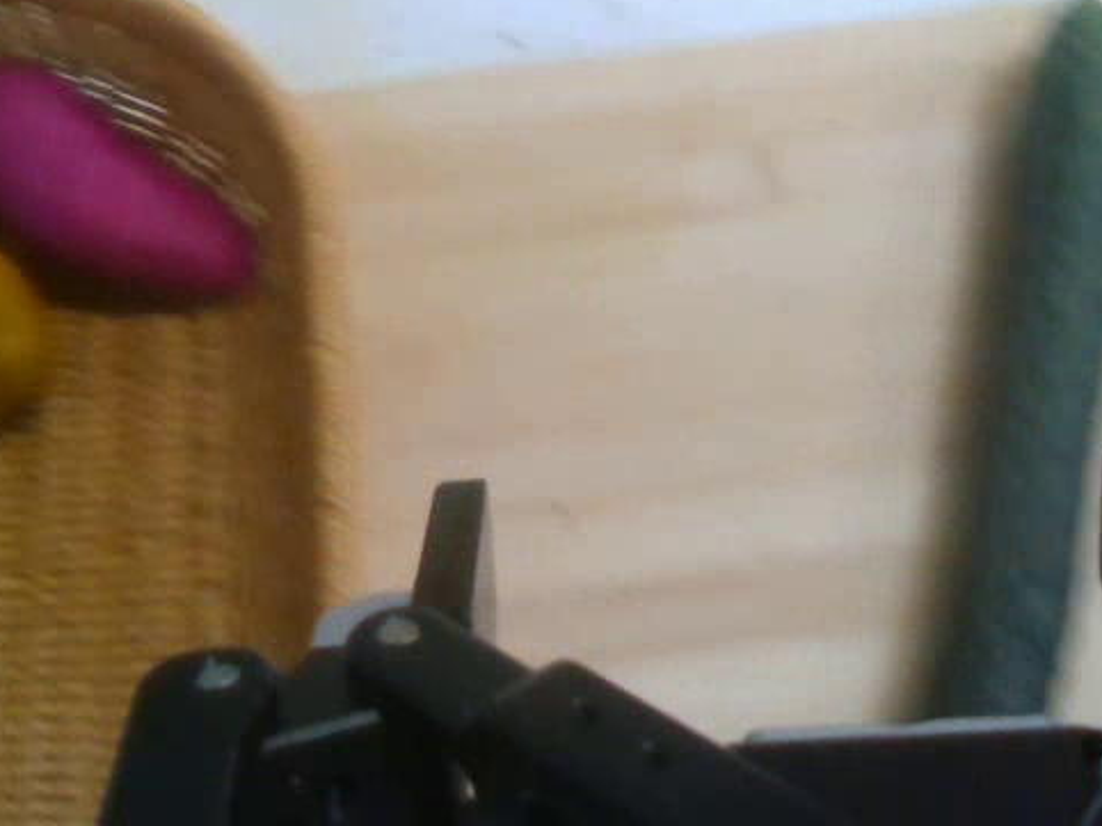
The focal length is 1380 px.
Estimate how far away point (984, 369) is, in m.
0.44
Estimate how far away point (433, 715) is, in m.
0.12
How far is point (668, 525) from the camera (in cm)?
41.7
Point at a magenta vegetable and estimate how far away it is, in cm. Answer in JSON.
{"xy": [83, 191], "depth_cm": 41.7}
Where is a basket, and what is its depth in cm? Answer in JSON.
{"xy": [163, 511], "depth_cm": 41.5}
